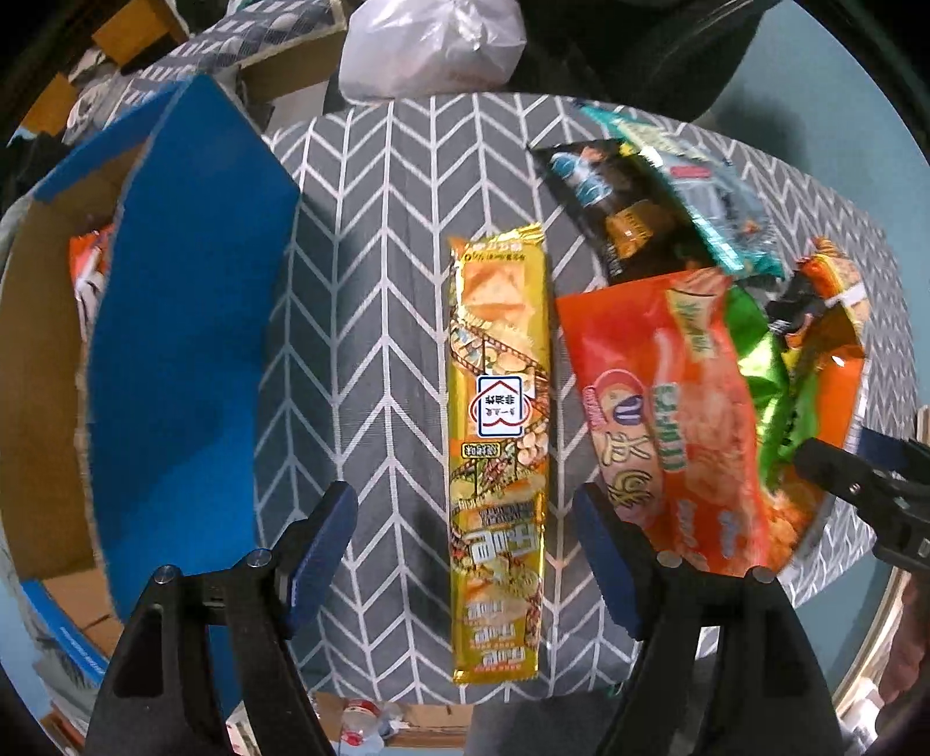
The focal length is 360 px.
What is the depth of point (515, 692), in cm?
15.7
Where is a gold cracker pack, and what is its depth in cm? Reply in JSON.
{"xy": [500, 442], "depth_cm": 13.3}
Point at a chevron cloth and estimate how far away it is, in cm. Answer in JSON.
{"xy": [372, 192], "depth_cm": 16.8}
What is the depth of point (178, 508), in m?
0.099
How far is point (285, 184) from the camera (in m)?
0.149
